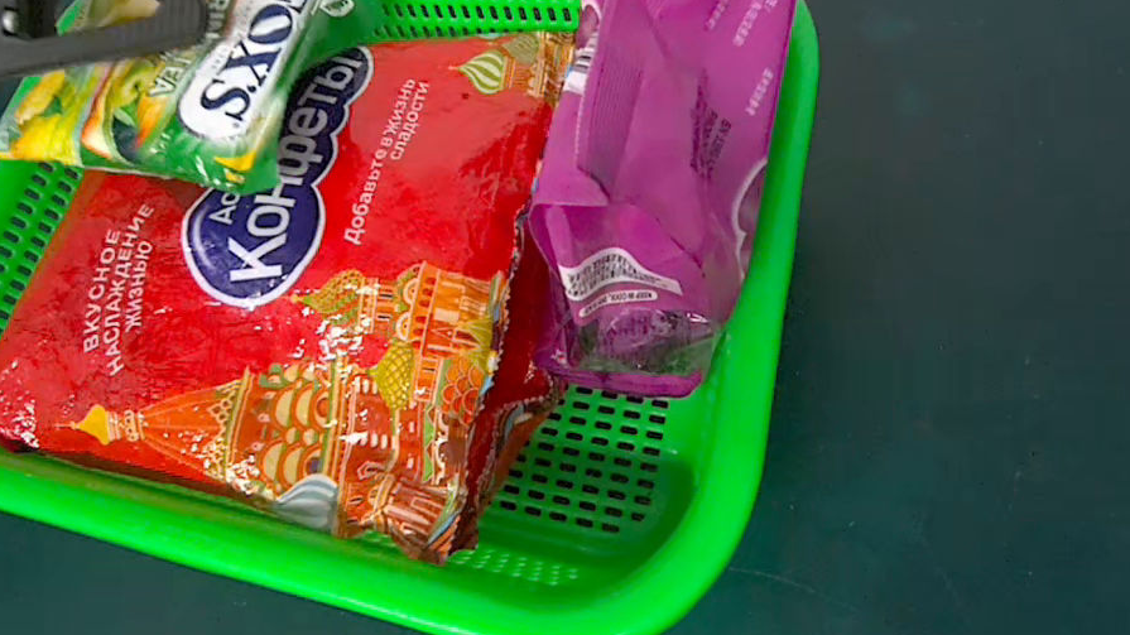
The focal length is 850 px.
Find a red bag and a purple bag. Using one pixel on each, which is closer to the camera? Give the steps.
Red bag: at (246, 344), depth ≈ 34.4 cm
Purple bag: at (650, 179), depth ≈ 25.8 cm
Compare the depths: 25.8 < 34.4
Closer to the camera: purple bag
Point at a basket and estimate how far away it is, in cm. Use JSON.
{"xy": [618, 516], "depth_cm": 37.1}
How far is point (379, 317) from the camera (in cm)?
33.4
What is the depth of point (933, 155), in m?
0.400
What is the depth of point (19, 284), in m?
0.400
